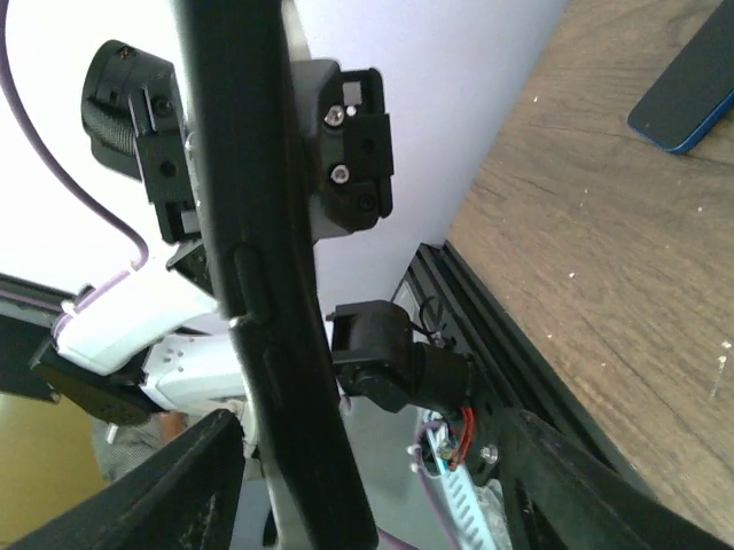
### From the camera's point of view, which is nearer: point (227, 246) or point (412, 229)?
Point (227, 246), I think.

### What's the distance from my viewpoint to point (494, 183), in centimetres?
Estimated at 55.9cm.

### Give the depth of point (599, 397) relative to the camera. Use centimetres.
31.2cm from the camera.

